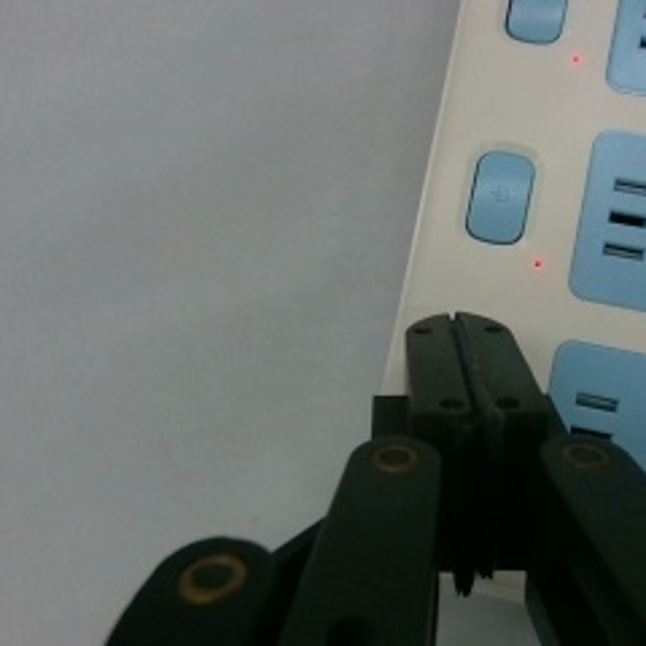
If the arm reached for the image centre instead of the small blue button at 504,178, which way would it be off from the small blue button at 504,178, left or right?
left
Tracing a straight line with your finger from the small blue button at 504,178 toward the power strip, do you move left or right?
right
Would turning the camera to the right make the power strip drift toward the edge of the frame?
no
